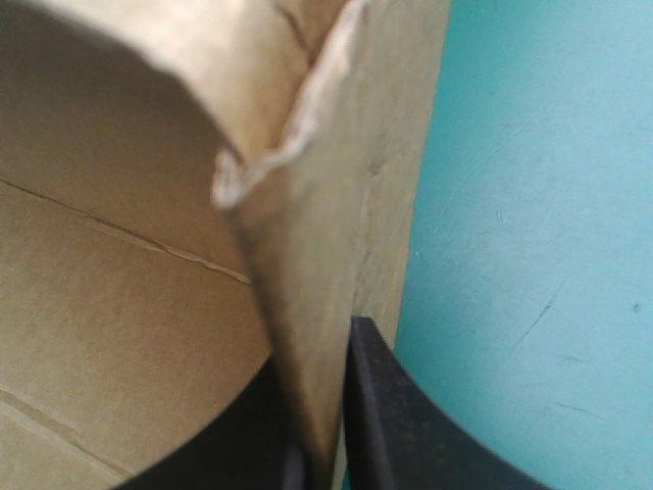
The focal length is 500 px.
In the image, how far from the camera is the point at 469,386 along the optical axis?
0.793 ft

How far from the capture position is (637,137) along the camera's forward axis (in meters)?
0.265

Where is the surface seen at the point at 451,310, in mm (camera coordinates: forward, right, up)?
(258, 64, -46)

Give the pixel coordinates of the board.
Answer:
[297, 235]

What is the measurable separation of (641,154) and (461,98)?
100mm

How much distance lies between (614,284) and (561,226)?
37mm

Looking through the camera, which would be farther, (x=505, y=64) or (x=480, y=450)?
(x=505, y=64)

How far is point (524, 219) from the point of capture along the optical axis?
0.873ft

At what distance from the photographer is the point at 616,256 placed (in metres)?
0.245

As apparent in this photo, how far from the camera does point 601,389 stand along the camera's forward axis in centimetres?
22.5

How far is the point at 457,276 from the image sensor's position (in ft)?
0.867

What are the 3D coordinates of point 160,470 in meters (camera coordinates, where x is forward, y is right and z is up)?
(0.062, -0.020, -0.030)

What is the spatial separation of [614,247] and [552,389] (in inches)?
2.98

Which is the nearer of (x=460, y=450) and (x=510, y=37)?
(x=460, y=450)

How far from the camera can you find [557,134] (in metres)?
0.280

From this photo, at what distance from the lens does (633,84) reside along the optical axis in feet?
0.911

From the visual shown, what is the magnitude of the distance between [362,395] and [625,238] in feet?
0.706

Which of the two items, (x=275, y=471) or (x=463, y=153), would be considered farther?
(x=463, y=153)
